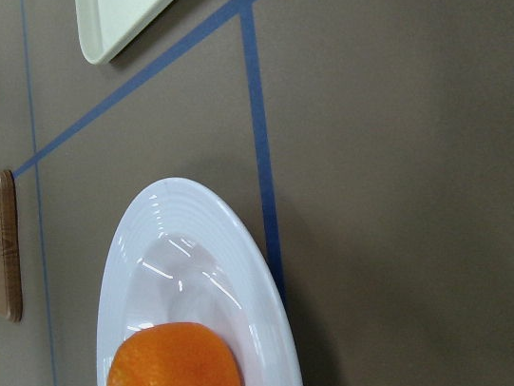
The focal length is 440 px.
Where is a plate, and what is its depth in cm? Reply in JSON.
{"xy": [185, 261], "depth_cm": 24.3}
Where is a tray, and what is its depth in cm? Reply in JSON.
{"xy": [114, 10], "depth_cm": 33.9}
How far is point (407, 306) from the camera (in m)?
0.169
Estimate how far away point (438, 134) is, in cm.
15.6
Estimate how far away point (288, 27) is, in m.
0.208
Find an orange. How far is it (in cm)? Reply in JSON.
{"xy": [173, 381], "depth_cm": 19.0}
